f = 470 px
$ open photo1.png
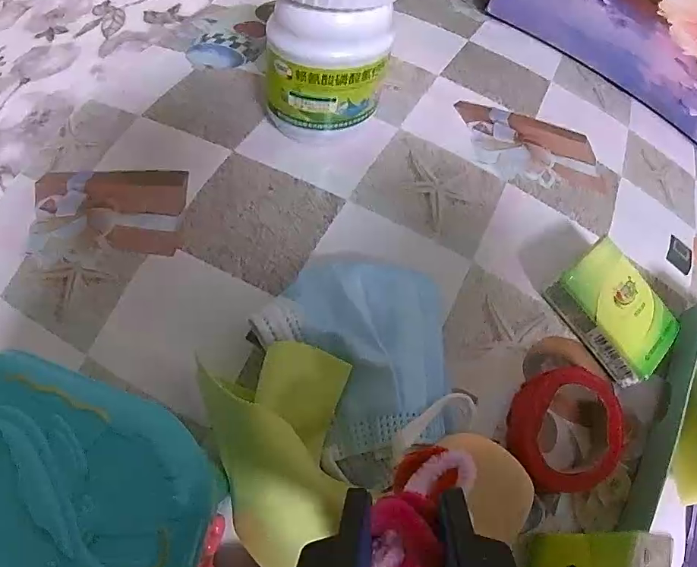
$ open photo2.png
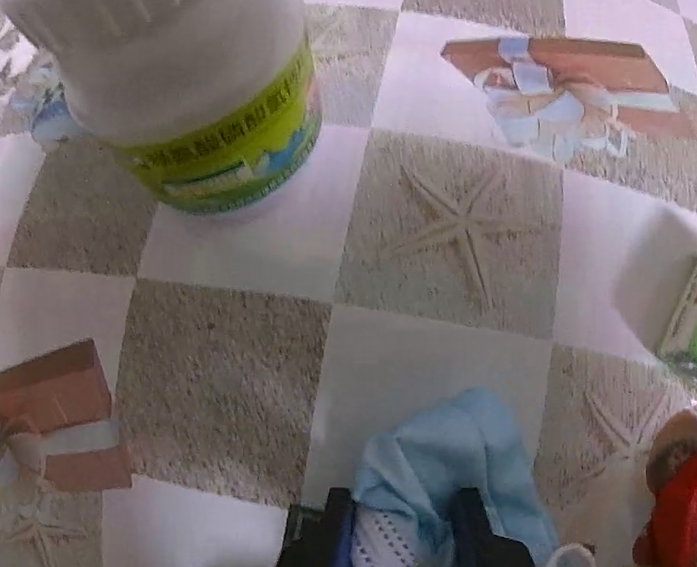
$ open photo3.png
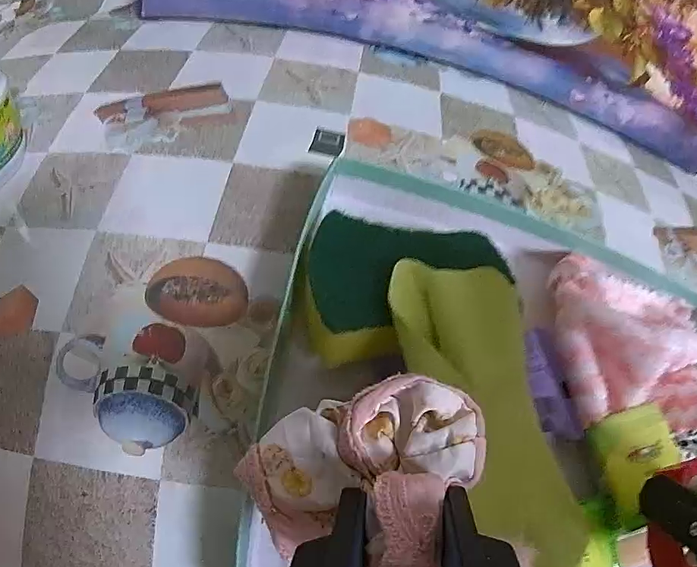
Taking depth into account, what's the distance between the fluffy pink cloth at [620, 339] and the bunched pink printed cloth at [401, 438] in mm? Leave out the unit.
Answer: 156
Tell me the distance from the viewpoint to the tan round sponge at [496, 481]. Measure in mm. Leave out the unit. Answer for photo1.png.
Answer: 154
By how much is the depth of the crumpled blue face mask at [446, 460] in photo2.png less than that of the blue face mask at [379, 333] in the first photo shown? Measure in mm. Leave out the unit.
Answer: 66
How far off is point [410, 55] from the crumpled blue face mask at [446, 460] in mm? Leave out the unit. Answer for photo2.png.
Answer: 141
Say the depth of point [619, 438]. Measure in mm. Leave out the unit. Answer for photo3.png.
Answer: 197
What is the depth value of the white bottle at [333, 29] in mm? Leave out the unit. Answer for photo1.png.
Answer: 175
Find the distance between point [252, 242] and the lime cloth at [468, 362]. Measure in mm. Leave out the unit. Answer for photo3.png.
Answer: 136
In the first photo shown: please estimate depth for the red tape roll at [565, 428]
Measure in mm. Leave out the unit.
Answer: 188
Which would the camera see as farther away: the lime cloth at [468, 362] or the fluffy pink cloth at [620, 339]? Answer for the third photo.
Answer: fluffy pink cloth
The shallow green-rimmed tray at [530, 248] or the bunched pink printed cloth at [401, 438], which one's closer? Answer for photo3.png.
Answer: bunched pink printed cloth
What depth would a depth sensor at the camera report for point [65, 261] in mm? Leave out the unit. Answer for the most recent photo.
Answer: 223
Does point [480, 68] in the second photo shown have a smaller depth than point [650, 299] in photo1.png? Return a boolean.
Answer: true
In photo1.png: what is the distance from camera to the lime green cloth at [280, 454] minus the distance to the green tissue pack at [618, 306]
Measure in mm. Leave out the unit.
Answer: -60
